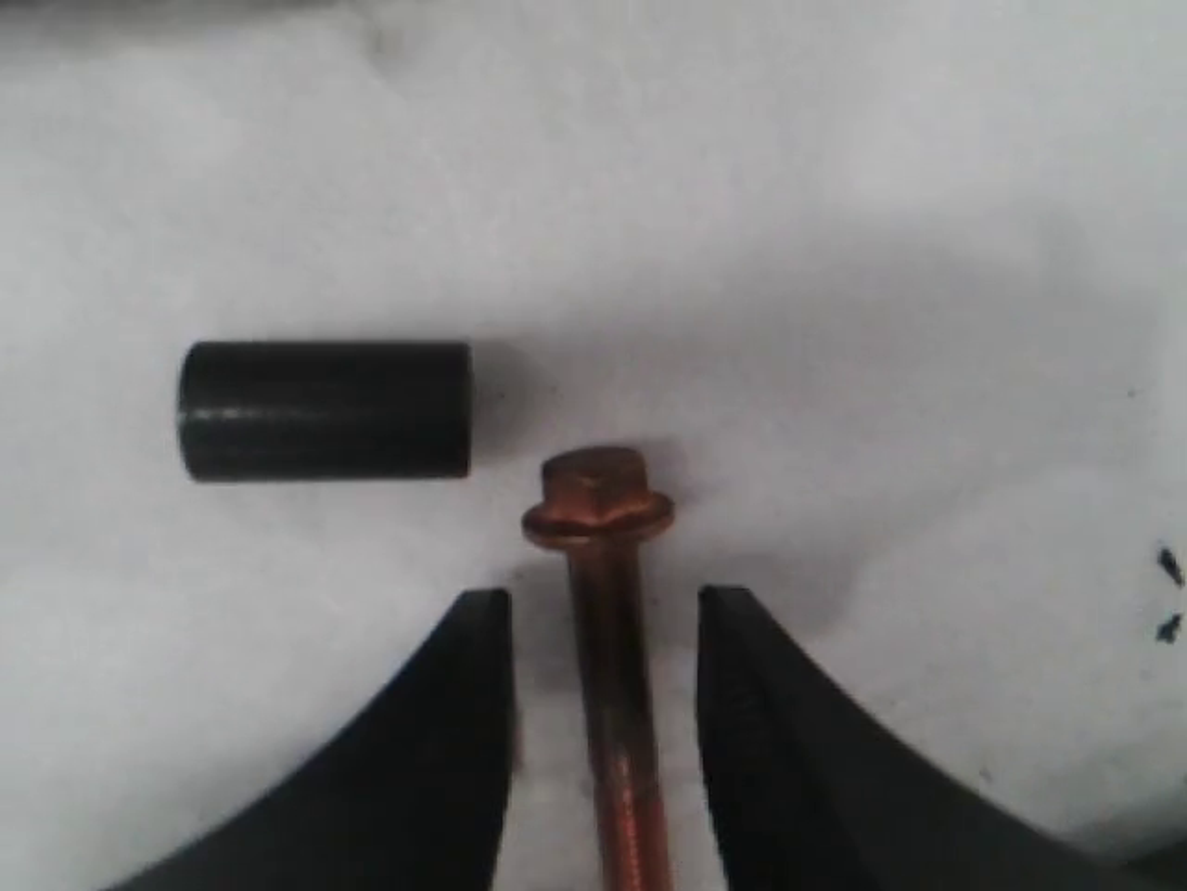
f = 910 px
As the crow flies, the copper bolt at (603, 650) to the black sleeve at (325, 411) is 5.2 centimetres.
